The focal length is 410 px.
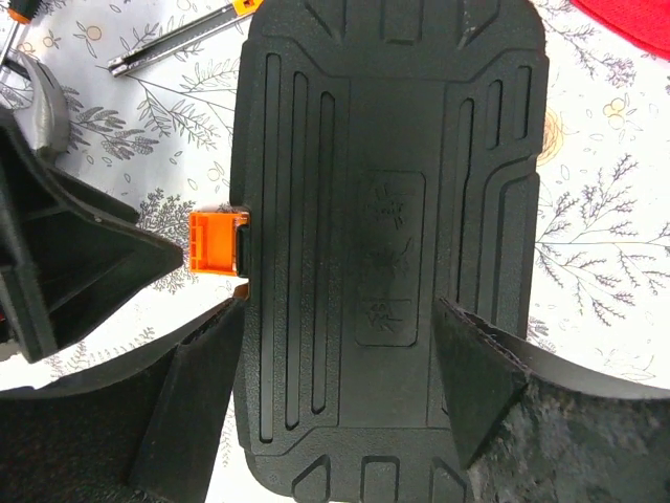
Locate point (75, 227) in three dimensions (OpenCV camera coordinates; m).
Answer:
(-0.105, -0.011, 0.162)

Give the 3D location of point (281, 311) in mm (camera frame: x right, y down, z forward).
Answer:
(-26, 25, 184)

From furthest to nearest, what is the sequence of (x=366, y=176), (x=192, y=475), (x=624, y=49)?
(x=624, y=49) → (x=366, y=176) → (x=192, y=475)

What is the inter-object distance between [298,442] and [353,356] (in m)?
0.048

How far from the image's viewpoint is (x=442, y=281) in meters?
0.184

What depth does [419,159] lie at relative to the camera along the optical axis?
17.9 cm

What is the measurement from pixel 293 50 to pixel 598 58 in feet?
0.611

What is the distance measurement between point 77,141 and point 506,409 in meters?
0.269

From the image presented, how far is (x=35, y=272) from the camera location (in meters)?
0.144

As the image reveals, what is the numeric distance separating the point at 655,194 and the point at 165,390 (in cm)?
28.8

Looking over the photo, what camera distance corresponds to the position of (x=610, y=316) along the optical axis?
0.253 meters

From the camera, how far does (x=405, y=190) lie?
180mm

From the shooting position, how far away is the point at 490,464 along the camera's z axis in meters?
0.092

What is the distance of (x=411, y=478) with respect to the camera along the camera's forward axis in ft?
0.632

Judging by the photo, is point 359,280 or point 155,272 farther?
point 155,272

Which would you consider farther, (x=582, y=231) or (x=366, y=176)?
(x=582, y=231)

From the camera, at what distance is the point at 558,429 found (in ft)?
0.207

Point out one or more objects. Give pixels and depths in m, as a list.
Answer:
- case lid (393, 210): 0.181 m
